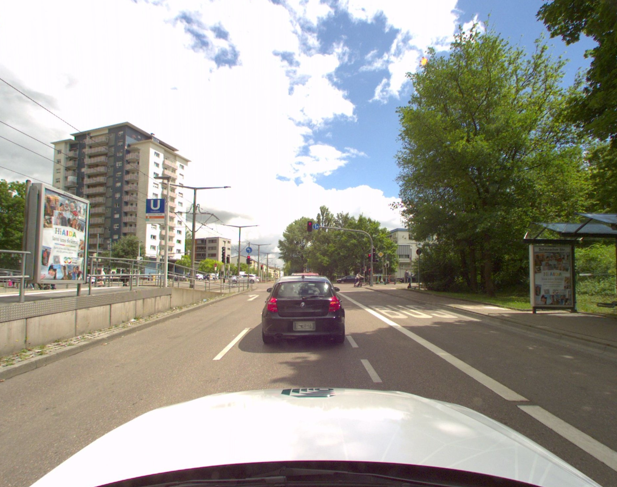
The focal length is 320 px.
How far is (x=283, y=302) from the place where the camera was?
20.2ft

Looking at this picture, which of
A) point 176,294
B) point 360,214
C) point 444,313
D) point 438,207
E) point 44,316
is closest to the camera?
point 44,316

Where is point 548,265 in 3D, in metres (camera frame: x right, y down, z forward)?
(7.79, 0.73, 10.49)

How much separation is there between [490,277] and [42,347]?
22.4 meters

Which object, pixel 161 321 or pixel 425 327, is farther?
pixel 161 321

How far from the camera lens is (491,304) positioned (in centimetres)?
1278

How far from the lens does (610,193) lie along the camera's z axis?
25.0 meters

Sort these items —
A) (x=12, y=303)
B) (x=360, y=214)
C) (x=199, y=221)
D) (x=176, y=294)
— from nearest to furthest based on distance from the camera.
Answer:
(x=12, y=303)
(x=176, y=294)
(x=199, y=221)
(x=360, y=214)

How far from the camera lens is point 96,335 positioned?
6.80m

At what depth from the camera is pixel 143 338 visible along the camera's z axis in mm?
6954

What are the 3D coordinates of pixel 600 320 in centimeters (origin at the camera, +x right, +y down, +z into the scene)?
(774, 205, 848)

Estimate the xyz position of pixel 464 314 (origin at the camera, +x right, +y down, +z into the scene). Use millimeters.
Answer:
(5316, 2410, 10810)

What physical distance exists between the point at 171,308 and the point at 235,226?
44.3 m

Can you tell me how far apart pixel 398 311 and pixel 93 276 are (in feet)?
31.7

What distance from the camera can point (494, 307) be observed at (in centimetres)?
1163

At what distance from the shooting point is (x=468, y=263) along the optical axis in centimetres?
2164

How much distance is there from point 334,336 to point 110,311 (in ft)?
18.6

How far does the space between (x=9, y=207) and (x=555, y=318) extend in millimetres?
44042

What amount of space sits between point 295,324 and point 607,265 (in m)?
16.8

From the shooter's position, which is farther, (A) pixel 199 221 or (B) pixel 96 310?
(A) pixel 199 221

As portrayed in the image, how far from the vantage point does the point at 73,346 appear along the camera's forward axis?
584cm

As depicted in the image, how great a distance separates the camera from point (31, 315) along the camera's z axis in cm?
552

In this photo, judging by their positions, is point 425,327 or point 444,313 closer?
point 425,327
